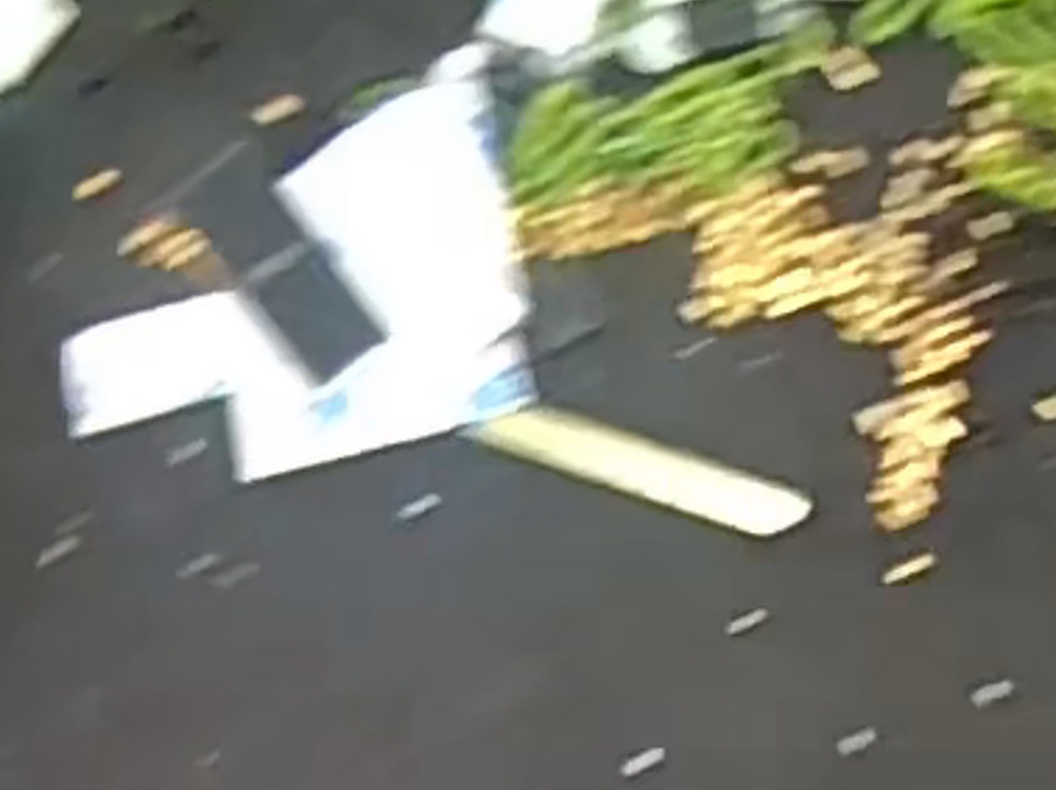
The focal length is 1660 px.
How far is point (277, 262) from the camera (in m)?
0.314
